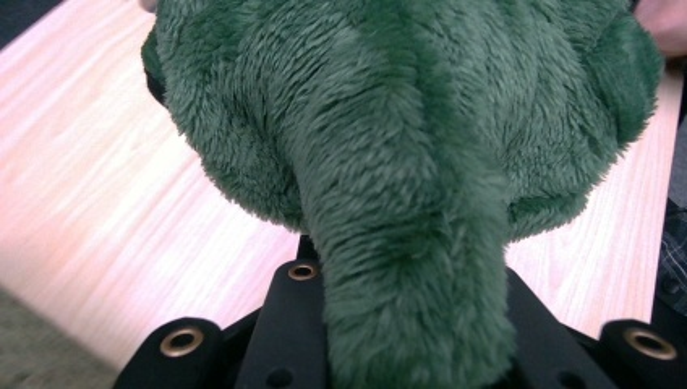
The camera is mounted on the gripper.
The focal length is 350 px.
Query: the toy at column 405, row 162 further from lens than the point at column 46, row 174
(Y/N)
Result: N
